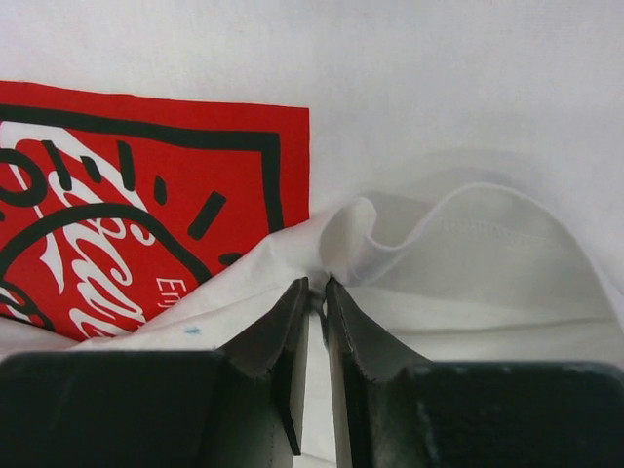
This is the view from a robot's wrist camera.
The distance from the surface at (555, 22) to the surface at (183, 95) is 4.5 inches.
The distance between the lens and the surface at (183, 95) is 5.2 inches.
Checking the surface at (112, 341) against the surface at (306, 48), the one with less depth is the surface at (306, 48).
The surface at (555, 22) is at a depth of 3.8 inches.
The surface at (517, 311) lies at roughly 5.8 inches from the camera.
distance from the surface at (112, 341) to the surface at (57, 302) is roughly 1.5 inches
